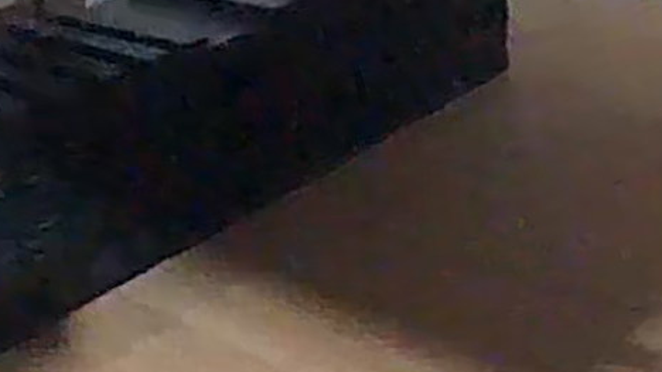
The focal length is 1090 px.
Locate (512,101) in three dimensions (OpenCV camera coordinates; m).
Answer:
(0.173, -0.081, 1.066)

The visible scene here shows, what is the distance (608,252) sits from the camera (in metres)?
0.98

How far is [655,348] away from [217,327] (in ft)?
0.90

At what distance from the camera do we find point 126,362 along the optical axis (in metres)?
0.68

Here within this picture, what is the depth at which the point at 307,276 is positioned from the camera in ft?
2.85

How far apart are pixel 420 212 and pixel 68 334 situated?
0.38m

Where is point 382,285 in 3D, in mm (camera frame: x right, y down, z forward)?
(42, 81, 896)

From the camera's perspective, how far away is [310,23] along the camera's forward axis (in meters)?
0.97

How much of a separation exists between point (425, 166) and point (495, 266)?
0.12 m

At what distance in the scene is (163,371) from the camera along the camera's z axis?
673 mm

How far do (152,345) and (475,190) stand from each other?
0.41 metres

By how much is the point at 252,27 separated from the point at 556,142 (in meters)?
0.32

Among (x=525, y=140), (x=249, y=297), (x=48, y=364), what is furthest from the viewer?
(x=525, y=140)

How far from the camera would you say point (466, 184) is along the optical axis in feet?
3.31

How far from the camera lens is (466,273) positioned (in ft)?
3.08

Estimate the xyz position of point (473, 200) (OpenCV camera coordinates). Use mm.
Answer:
(127, 13, 996)

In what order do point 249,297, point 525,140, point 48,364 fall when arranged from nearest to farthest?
1. point 48,364
2. point 249,297
3. point 525,140

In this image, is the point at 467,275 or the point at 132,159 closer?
the point at 132,159

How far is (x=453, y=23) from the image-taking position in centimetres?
105.5

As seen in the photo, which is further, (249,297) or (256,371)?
(249,297)

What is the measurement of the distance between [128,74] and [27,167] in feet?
0.42

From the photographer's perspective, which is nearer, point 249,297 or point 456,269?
point 249,297

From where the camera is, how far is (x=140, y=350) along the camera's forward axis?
694 mm
